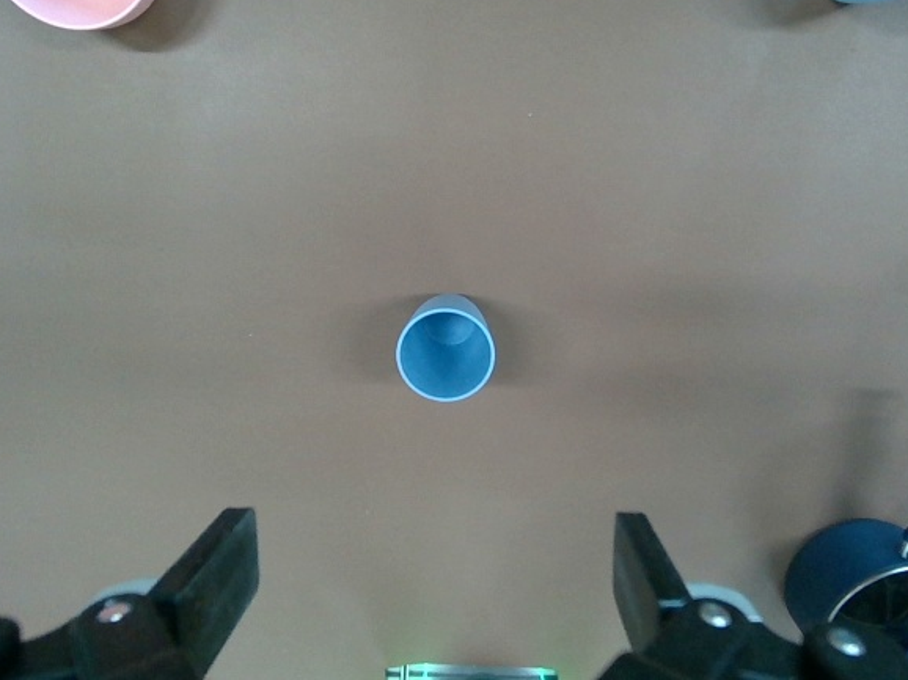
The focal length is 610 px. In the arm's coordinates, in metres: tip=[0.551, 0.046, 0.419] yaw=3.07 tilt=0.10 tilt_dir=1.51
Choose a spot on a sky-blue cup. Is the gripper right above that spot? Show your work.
Sky-blue cup: pixel (443, 346)
Spot straight below the gripper: (464, 271)
Gap right in the image ~ -0.021 m
Gap up in the image ~ -0.072 m
Image right, in the arm's axes = (cos(yaw), sin(yaw)) = (cos(3.07), sin(3.07)) = (-0.997, 0.072)
Image up, in the arm's axes = (-sin(yaw), cos(yaw)) = (-0.072, -0.997)
Move = gap right * image right + gap up * image up = -0.021 * (-0.997, 0.072) + (-0.072) * (-0.072, -0.997) = (0.026, 0.070) m
Goal = tip + move = (0.551, 0.046) + (0.026, 0.070) = (0.577, 0.116) m
Distance to move = sqrt(0.026**2 + 0.070**2) = 0.075 m
Lined up (within 0.02 m)? 0.075 >= 0.02, so no
